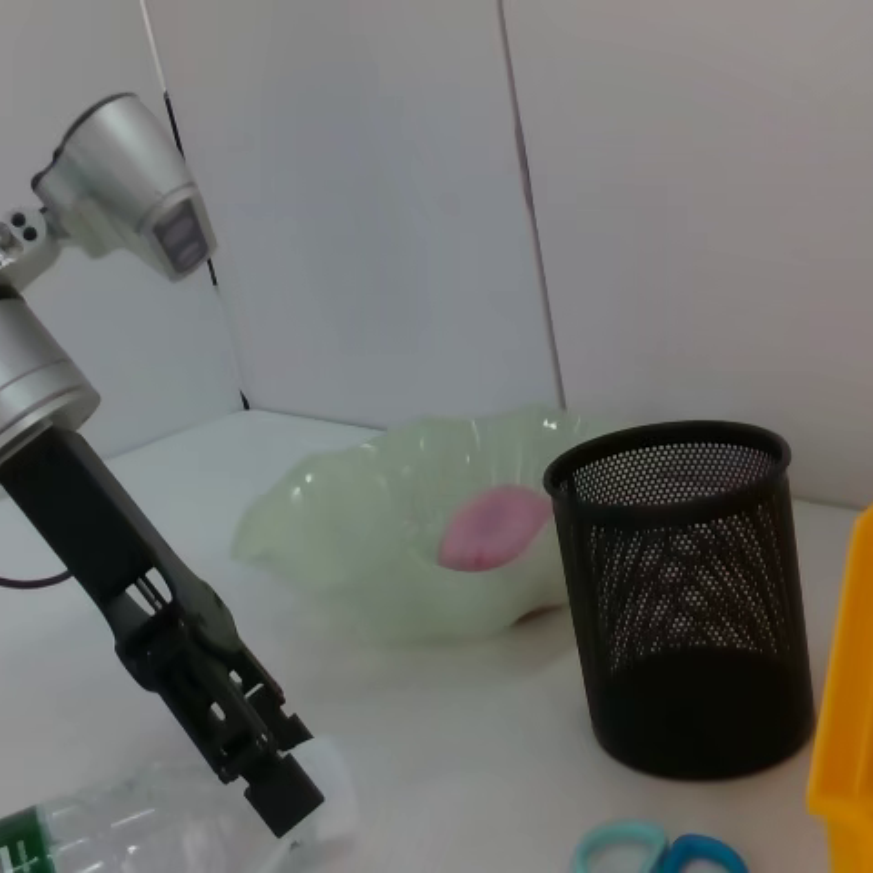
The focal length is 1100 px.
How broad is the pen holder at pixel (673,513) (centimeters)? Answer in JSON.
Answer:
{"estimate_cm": 7.4}
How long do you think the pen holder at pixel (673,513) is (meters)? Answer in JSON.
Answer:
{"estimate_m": 0.126}
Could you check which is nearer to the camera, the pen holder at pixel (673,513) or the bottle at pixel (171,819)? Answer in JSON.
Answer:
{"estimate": "pen holder"}
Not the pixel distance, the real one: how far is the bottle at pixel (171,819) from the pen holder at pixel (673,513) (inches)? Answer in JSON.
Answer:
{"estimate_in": 8.5}
